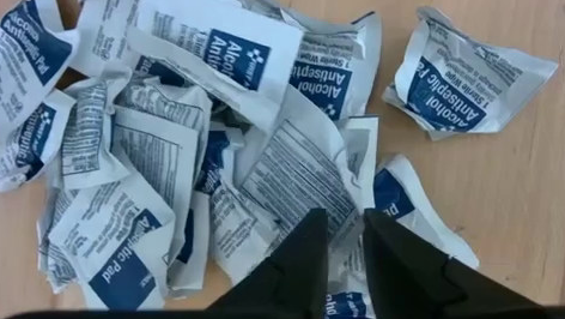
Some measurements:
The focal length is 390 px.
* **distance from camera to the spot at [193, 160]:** 12 centimeters
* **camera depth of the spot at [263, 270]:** 7 centimeters
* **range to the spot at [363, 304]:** 11 centimeters
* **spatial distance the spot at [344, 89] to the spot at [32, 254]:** 14 centimeters
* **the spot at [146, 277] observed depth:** 13 centimeters
